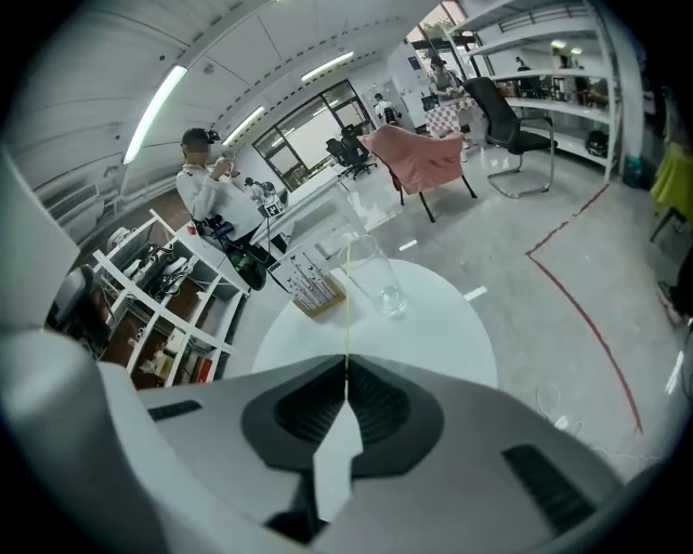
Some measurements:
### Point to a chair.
(416, 157)

